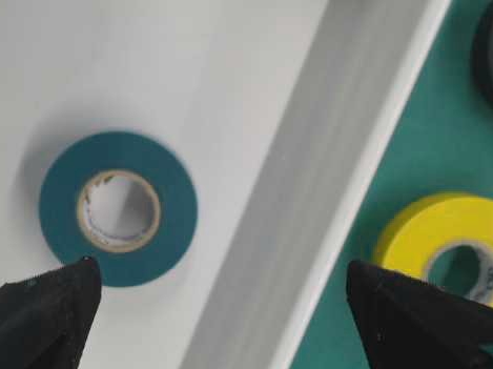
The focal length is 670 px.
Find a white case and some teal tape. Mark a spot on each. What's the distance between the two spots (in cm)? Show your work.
White case: at (310, 263), depth ≈ 29.2 cm
Teal tape: at (170, 217), depth ≈ 29.8 cm
Offset in the image plane ≈ 6.5 cm
Depth offset = 29.8 − 29.2 = 0.6 cm
Straight-line distance = √(offset in the image plane² + depth offset²) = √(6.5² + 0.6²) = 6.5 cm
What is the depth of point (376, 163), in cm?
27.8
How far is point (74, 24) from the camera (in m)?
0.295
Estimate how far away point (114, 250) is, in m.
0.298
